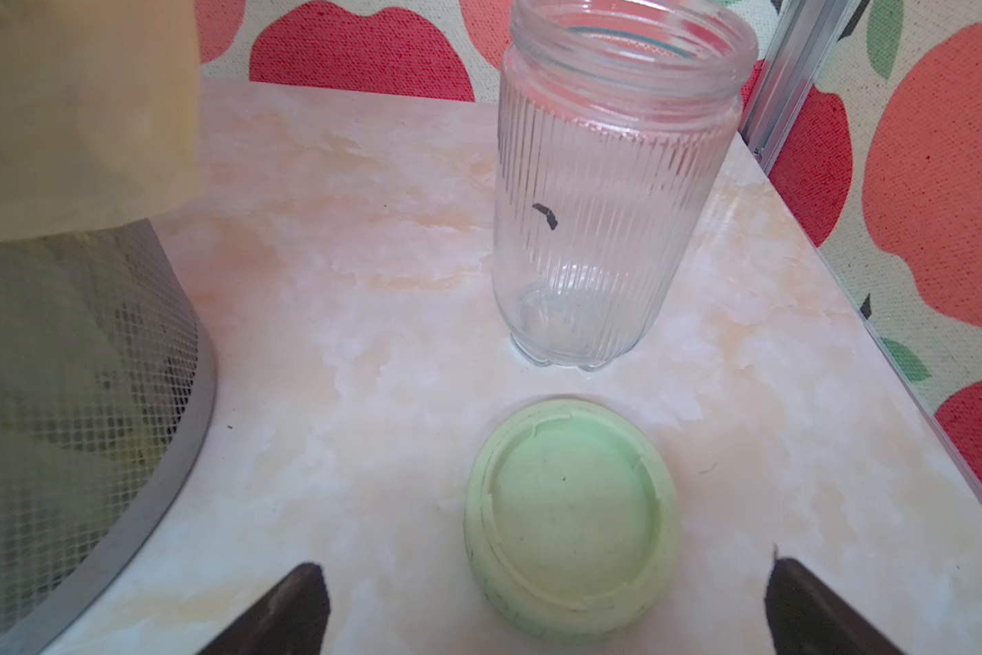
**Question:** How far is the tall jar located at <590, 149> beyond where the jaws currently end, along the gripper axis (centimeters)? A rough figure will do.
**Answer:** The tall jar located at <590, 149> is 8 centimeters ahead.

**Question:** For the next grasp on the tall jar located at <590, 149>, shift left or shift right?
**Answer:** I'd say right.

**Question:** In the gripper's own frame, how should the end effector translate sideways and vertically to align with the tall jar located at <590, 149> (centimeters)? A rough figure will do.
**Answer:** The in-plane displacement from the gripper axis to the tall jar located at <590, 149> amounts to 1 centimeter right and 7 centimeters up.

